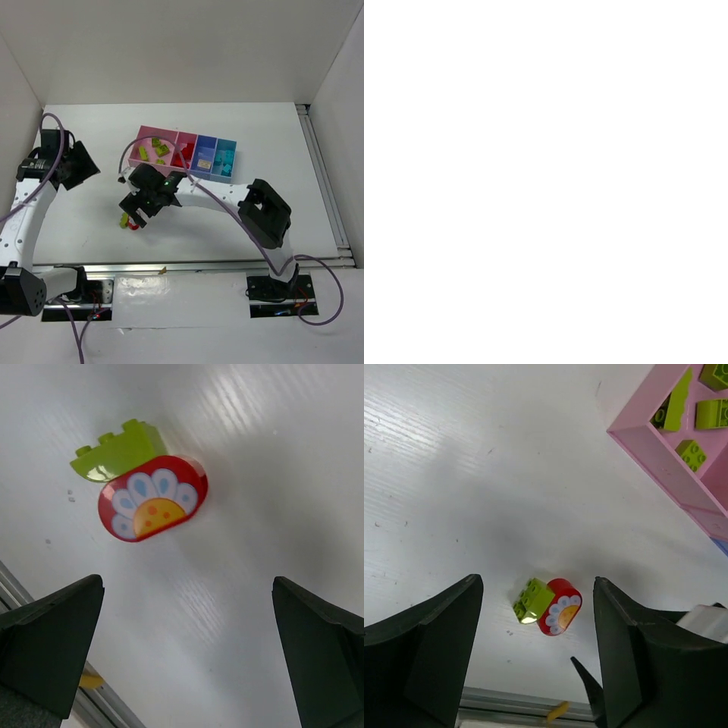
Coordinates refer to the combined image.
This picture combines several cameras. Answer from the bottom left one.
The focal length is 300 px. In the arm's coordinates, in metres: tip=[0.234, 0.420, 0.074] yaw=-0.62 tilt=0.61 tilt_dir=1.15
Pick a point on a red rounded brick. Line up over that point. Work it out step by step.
Red rounded brick: at (154, 498)
Going straight down, the gripper lands at: (201, 549)
Gap right in the image ≈ -0.022 m
Gap up in the image ≈ 0.037 m
Image right, in the arm's axes = (cos(yaw), sin(yaw)) = (cos(-0.62), sin(-0.62)) = (0.814, -0.581)
Image up, in the arm's axes = (-sin(yaw), cos(yaw)) = (0.581, 0.814)
Move = gap right × image right + gap up × image up = -0.022 × (0.814, -0.581) + 0.037 × (0.581, 0.814) = (0.004, 0.043) m
Target = tip + move = (0.234, 0.420) + (0.004, 0.043) = (0.238, 0.463) m
Distance to move = √(0.004² + 0.043²) = 0.043 m
Lined up before the move (within 0.02 m)? 0.043 ≥ 0.02, so no
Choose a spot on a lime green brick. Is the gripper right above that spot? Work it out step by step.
Lime green brick: at (117, 450)
Going straight down, the gripper lands at: (201, 549)
Gap right in the image ≈ -0.041 m
Gap up in the image ≈ 0.063 m
Image right, in the arm's axes = (cos(yaw), sin(yaw)) = (cos(-0.62), sin(-0.62)) = (0.814, -0.581)
Image up, in the arm's axes = (-sin(yaw), cos(yaw)) = (0.581, 0.814)
Move = gap right × image right + gap up × image up = -0.041 × (0.814, -0.581) + 0.063 × (0.581, 0.814) = (0.003, 0.075) m
Target = tip + move = (0.234, 0.420) + (0.003, 0.075) = (0.237, 0.495) m
Distance to move = √(0.003² + 0.075²) = 0.075 m
Lined up (within 0.02 m)? 0.075 ≥ 0.02, so no
